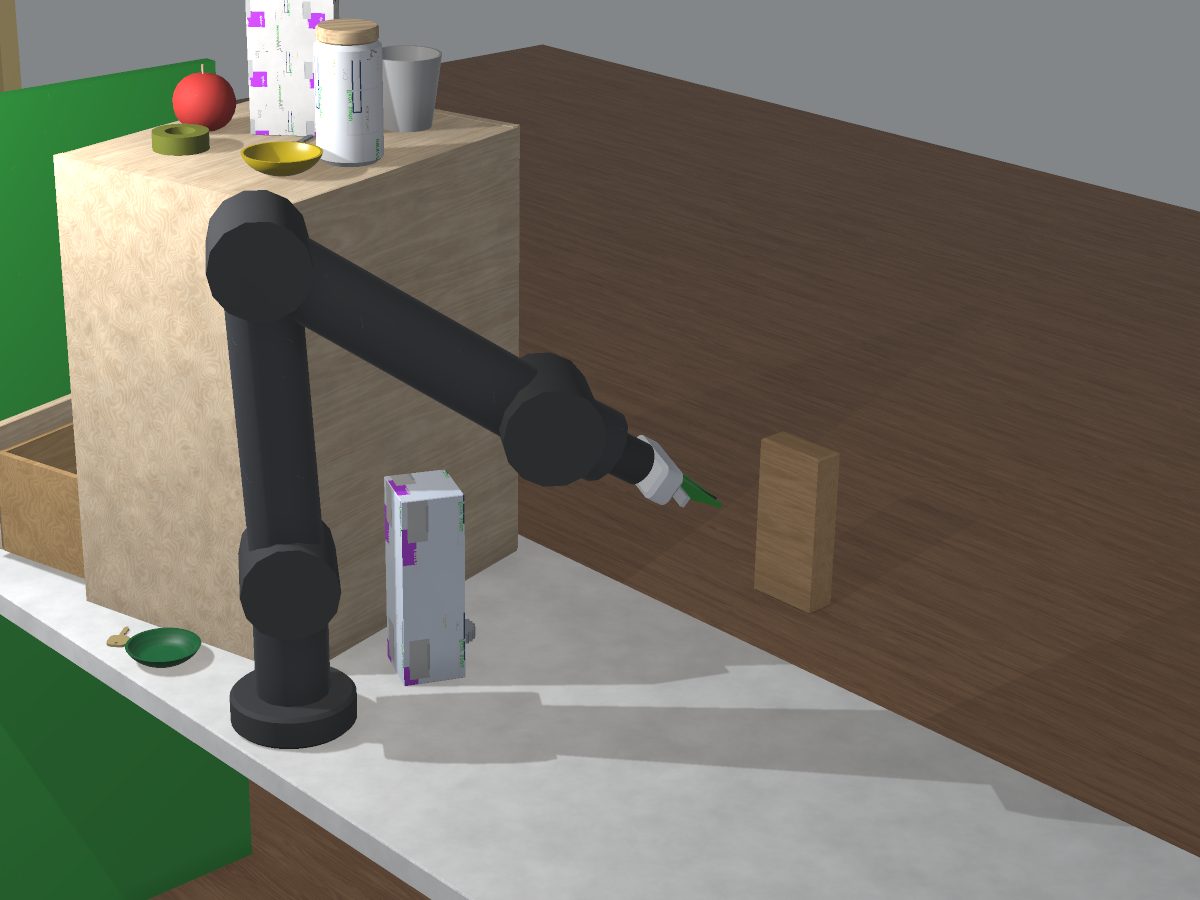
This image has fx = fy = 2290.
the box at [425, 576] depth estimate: 2.3 metres
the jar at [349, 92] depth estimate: 2.3 metres
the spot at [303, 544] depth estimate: 2.2 metres
